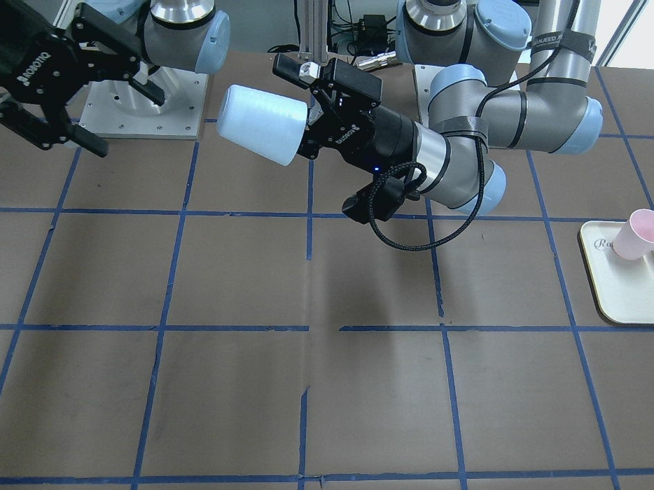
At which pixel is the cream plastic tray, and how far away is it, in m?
(639, 290), 0.914 m
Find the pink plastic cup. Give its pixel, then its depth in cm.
(644, 230), 93.5 cm
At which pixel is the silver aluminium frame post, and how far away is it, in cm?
(314, 24), 110.9 cm
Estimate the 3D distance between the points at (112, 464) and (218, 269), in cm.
35.5
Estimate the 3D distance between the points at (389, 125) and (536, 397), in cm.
54.3
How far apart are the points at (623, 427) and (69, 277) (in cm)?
98.7
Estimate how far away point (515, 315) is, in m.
0.880
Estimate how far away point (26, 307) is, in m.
0.844
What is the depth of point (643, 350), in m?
0.864
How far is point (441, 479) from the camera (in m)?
0.740
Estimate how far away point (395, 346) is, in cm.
84.1
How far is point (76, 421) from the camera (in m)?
0.759
